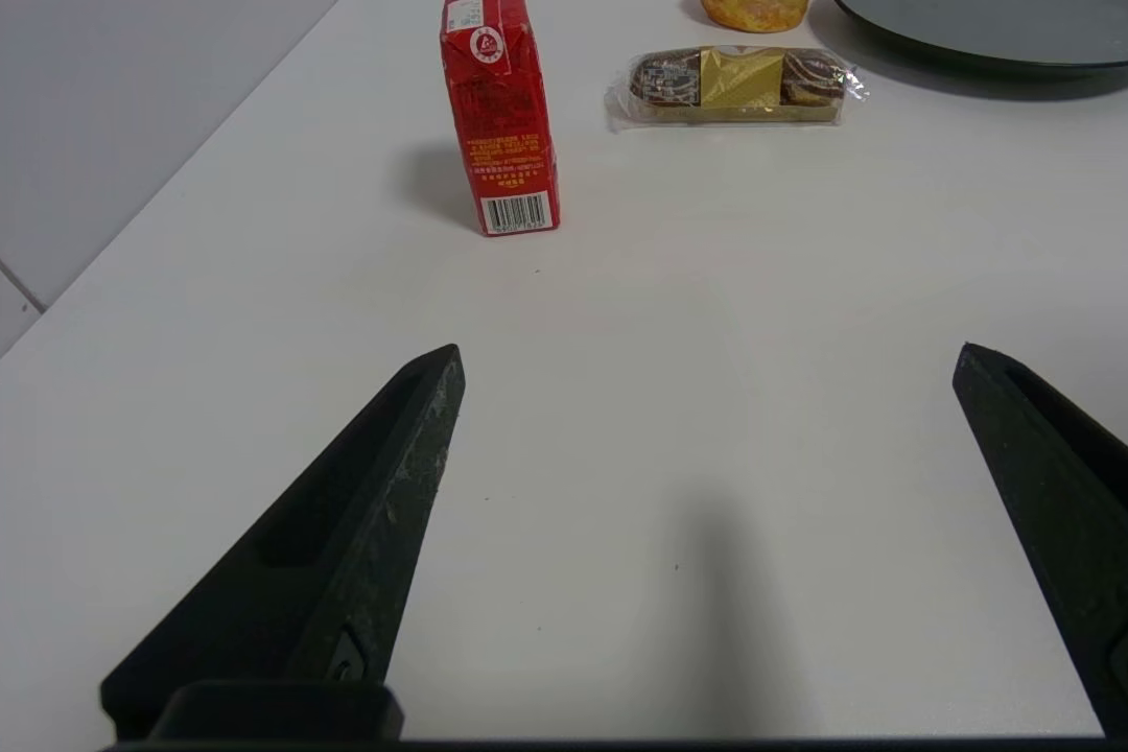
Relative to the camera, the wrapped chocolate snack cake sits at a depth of 349 mm.
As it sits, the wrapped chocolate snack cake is 32 mm tall.
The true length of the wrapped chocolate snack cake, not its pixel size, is 121 mm.
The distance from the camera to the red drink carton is 246 mm.
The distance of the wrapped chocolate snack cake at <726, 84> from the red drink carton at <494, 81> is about 148 mm.
